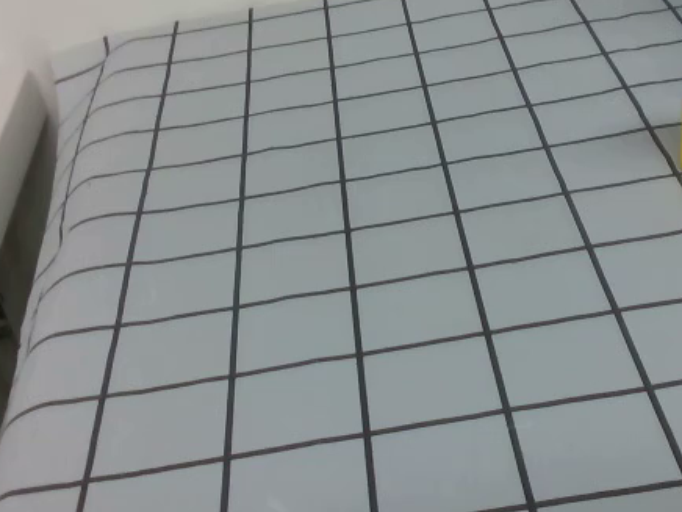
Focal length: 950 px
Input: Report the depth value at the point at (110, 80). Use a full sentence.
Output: The estimated depth of the point at (110, 80) from the camera is 57.5 cm.
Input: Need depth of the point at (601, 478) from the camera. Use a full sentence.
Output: The distance from the camera to the point at (601, 478) comes out to 28.5 cm.
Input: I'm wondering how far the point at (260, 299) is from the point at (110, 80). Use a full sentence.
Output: The distance separating the point at (110, 80) and the point at (260, 299) is roughly 24.6 cm.
